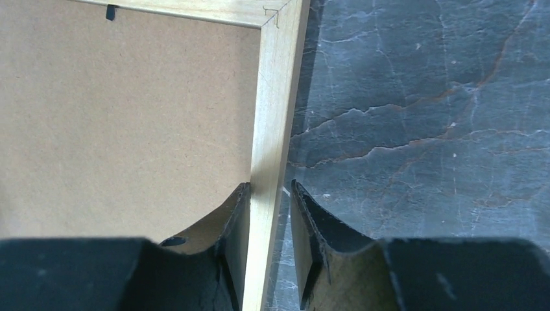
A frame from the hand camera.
The z-distance from the camera to the spot at (205,68) is 0.143 meters.
The z-distance from the camera to the spot at (393,24) is 0.109 meters.
The z-distance from the camera to the spot at (432,99) is 0.117 meters.
The z-distance from the camera to the spot at (196,91) is 0.150 meters.
